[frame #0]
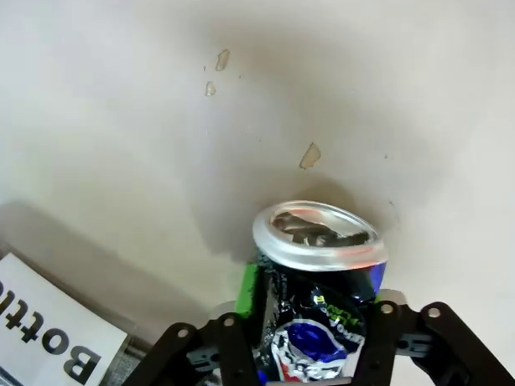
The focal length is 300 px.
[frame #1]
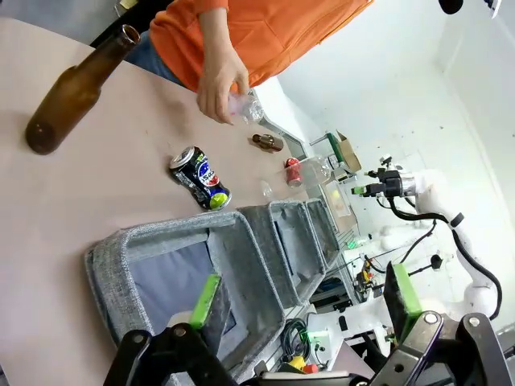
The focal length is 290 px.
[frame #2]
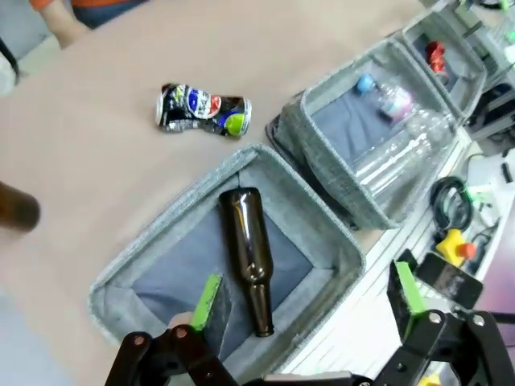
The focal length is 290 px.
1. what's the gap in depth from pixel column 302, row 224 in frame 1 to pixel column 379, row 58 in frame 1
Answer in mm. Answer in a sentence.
Pixel column 379, row 58 in frame 1 sits 2075 mm further back.
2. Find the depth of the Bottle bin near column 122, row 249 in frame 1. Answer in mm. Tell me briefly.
Estimated at 263 mm.
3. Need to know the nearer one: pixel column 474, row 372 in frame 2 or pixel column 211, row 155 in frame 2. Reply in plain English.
Pixel column 474, row 372 in frame 2, by the look of it.
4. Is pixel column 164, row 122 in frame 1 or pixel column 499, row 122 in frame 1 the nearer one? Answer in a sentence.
The closer one is pixel column 164, row 122 in frame 1.
